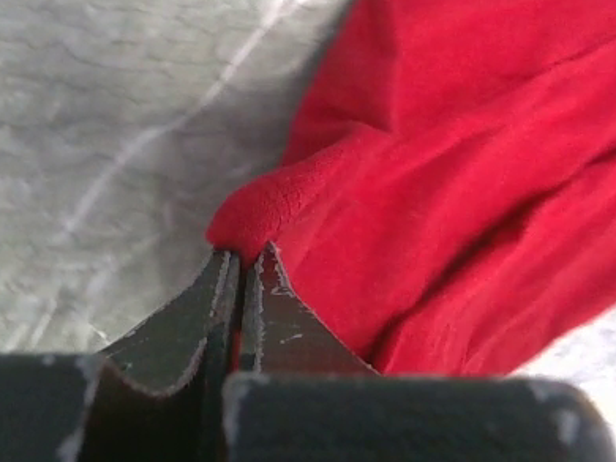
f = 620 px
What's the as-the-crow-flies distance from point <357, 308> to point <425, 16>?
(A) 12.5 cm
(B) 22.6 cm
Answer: A
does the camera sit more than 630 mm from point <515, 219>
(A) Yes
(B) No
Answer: B
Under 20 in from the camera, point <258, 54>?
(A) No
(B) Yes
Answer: B
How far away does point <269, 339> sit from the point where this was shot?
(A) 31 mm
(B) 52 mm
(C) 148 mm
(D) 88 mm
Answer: D
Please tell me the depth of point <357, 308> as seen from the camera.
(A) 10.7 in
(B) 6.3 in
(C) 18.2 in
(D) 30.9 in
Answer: A
